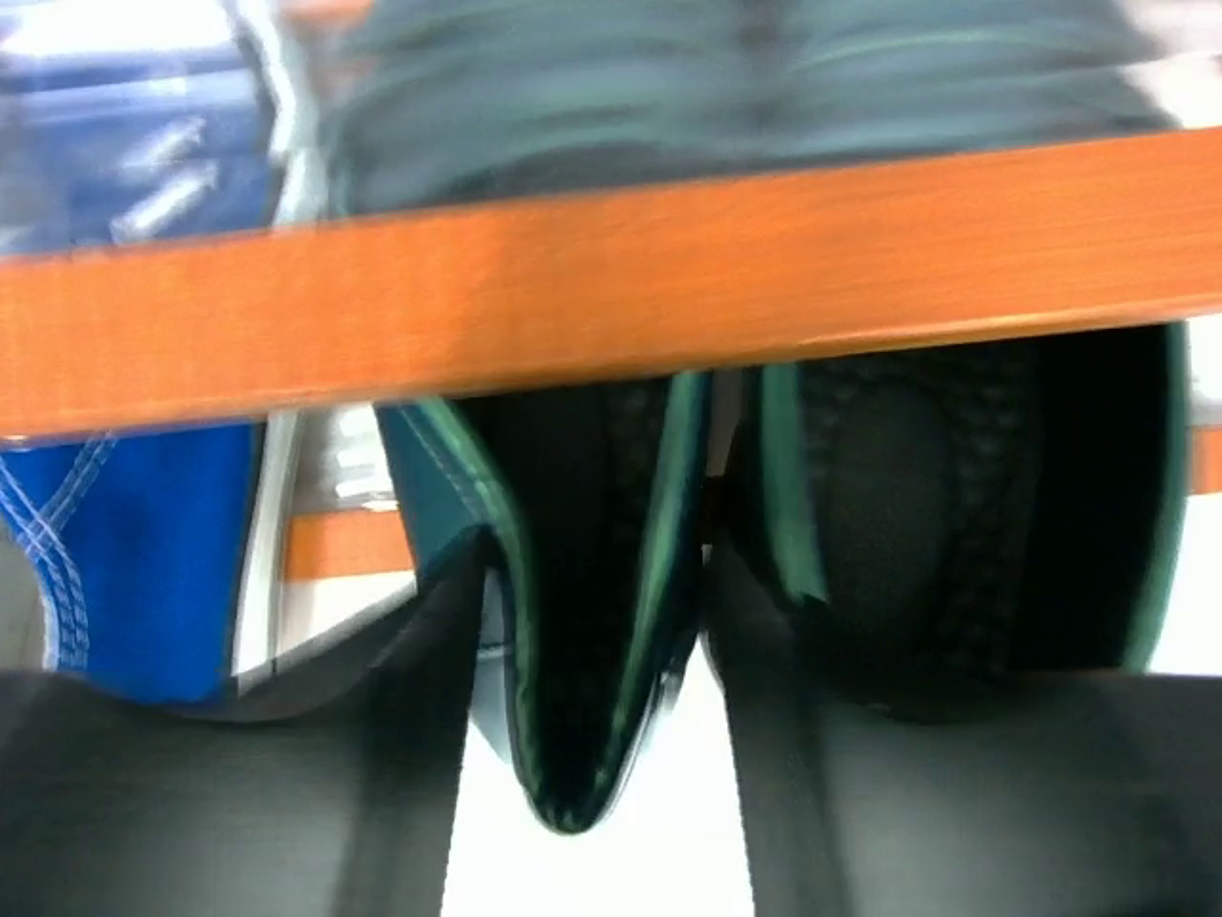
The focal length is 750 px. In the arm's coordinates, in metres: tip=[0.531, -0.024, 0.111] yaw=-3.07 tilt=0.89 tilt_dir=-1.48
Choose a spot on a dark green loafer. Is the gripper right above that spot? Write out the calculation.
Dark green loafer: pixel (592, 650)
Going straight down, the gripper lands at: (595, 554)
Error right in the picture ≈ 0.001 m
Error up in the picture ≈ -0.015 m
Picture right, in the arm's axes = (cos(yaw), sin(yaw)) = (cos(-3.07), sin(-3.07)) = (-0.997, -0.072)
Picture up, in the arm's axes = (-sin(yaw), cos(yaw)) = (0.072, -0.997)
Move = error right · picture right + error up · picture up = 0.001 · (-0.997, -0.072) + (-0.015) · (0.072, -0.997) = (-0.002, 0.015) m
Goal = tip + move = (0.531, -0.024) + (-0.002, 0.015) = (0.529, -0.009) m
Length of the move = √((-0.002)² + 0.015²) = 0.015 m
Lined up (within 0.02 m)? 0.015 < 0.02, so yes
